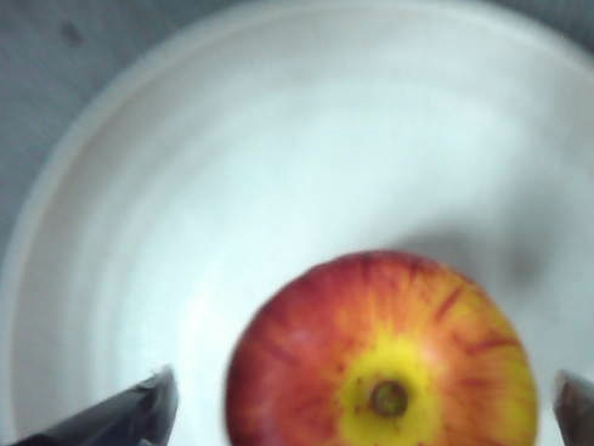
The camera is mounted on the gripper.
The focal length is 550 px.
Measured left/right from the fingertips, the apple sits 0.3 cm to the right.
Measured left/right from the fingertips, the plate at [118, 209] sits 7.2 cm to the left.
Pointing the TCP at the plate means moving it in the image up.
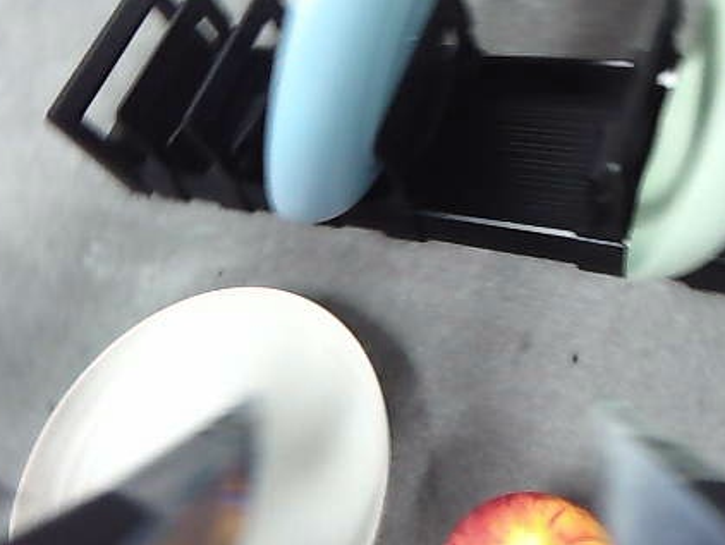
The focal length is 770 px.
Measured left/right from the fingertips, the plate at [286, 392] sits 7.1 cm to the left.
Measured left/right from the fingertips, the rack at [535, 152] sits 5.8 cm to the right.
